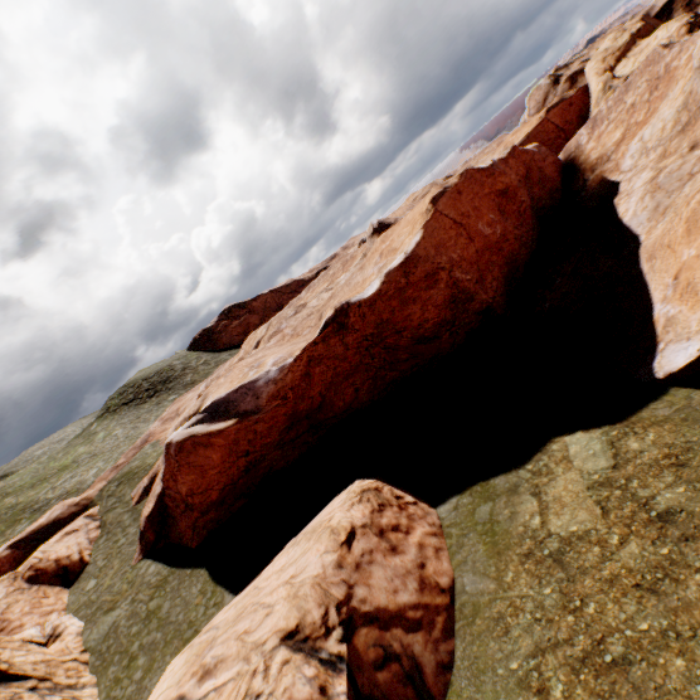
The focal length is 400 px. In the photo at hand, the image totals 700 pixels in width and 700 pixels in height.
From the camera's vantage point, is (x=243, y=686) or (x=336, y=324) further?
(x=336, y=324)

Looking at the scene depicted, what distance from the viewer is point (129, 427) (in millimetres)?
48469

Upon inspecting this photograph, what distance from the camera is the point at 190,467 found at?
1974 cm

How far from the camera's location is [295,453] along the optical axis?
23.3 m

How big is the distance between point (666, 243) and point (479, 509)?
14210 mm

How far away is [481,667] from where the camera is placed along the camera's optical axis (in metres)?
10.1

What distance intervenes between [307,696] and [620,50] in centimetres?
5943

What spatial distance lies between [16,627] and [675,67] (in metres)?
50.5

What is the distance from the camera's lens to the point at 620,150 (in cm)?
2947

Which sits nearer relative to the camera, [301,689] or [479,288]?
[301,689]

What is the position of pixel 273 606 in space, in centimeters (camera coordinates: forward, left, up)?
(1143, 222, -739)

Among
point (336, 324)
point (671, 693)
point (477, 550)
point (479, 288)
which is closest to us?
point (671, 693)

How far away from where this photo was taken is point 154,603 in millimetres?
18255

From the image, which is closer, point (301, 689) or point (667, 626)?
point (301, 689)

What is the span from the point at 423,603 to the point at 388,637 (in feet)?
5.13

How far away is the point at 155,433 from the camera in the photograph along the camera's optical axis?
130 feet

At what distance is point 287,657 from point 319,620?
1360 millimetres

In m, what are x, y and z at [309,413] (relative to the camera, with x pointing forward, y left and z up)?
(22.23, 2.32, -3.54)

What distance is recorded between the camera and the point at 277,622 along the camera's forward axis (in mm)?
10728

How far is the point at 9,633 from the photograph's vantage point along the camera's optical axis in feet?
63.4

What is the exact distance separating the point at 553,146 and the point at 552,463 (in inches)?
1675

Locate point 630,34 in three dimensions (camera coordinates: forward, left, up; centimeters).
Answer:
(4367, -2916, 3293)

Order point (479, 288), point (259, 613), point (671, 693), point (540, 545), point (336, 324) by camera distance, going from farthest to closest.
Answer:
point (479, 288), point (336, 324), point (540, 545), point (259, 613), point (671, 693)
